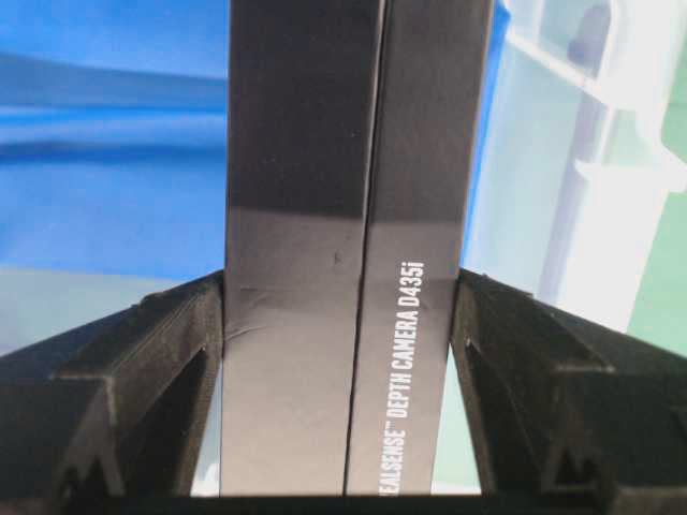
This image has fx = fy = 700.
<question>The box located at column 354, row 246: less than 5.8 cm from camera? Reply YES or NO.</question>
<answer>NO</answer>
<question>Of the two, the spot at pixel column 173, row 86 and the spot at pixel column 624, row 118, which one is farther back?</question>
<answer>spot at pixel column 173, row 86</answer>
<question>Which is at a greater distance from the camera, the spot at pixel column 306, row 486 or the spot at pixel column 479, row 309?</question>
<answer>spot at pixel column 306, row 486</answer>
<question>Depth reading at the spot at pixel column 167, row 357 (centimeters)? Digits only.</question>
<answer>11.8</answer>
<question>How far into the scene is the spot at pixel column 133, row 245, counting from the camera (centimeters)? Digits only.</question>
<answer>34.4</answer>
